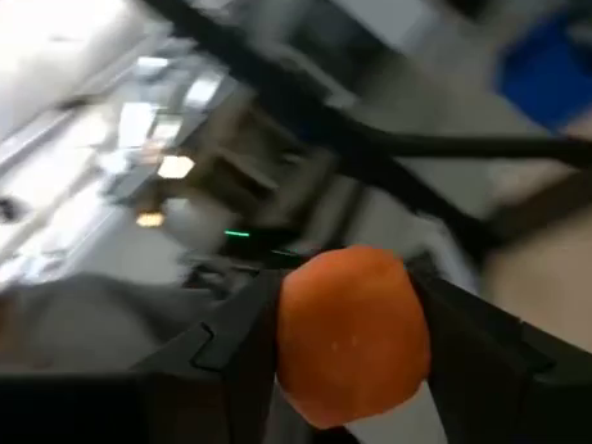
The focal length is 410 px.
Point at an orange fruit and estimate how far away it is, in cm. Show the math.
Position in the image: (353, 331)
Edge pixels: (327, 251), (370, 416)
Apparent size = sqrt((370 - 327)^2 + (416 - 251)^2) = 171 px
Physical size: about 3.8 cm
Depth = focal length * physical size / apparent size = 410 * 3.8 / 171 = 9.1 cm
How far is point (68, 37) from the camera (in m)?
3.128
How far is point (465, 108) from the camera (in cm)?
317.2
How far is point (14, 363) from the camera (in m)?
0.559
